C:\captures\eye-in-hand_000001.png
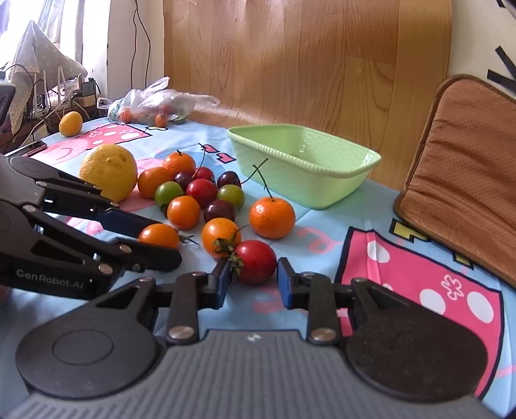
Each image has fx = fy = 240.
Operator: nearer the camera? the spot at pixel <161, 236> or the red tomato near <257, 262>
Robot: The red tomato near <257, 262>
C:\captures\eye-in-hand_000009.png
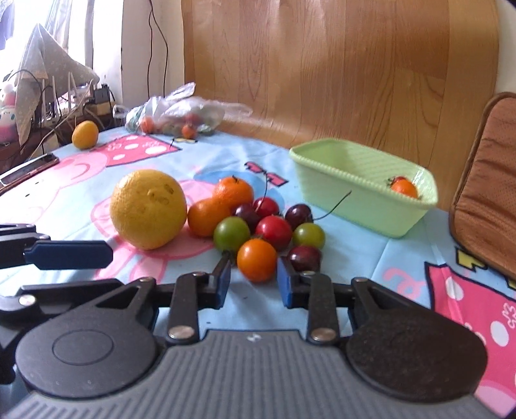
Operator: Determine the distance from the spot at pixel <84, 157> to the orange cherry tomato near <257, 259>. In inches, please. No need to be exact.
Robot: 17in
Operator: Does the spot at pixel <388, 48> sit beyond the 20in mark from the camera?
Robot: No
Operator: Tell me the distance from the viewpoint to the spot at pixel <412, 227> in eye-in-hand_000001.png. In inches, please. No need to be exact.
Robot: 9in
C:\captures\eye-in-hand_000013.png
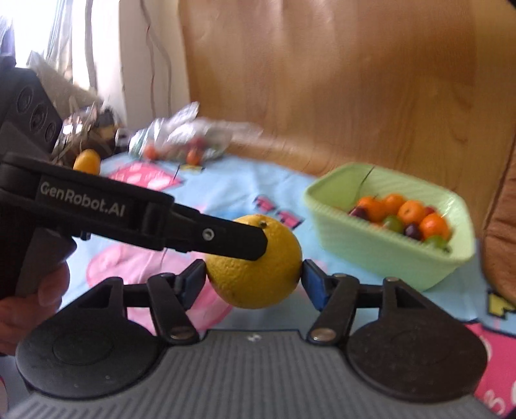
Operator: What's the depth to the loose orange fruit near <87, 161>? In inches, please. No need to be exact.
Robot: 16in
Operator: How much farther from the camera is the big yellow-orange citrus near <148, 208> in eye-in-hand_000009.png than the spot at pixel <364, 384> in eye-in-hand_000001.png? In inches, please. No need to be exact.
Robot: 5in
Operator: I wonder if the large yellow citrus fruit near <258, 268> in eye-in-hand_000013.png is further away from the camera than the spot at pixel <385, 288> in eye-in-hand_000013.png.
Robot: Yes
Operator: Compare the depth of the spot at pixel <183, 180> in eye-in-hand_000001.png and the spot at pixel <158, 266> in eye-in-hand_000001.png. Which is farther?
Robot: The spot at pixel <183, 180> in eye-in-hand_000001.png
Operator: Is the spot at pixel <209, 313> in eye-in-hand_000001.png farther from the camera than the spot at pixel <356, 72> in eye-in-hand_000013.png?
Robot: No
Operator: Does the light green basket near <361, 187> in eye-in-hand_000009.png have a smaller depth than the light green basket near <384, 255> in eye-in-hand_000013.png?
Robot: No
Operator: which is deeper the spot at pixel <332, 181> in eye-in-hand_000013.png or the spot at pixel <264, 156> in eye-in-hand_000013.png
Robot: The spot at pixel <264, 156> in eye-in-hand_000013.png
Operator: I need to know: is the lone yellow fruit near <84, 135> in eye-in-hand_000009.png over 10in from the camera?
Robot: Yes
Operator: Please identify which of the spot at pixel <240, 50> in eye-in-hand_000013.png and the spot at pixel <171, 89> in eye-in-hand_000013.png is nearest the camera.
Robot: The spot at pixel <240, 50> in eye-in-hand_000013.png
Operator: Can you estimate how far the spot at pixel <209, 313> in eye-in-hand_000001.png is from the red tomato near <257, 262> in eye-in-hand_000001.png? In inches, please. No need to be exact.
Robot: 2in
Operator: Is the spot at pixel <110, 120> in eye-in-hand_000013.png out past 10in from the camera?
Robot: Yes
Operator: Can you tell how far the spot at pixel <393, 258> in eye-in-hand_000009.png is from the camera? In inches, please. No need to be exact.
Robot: 8in
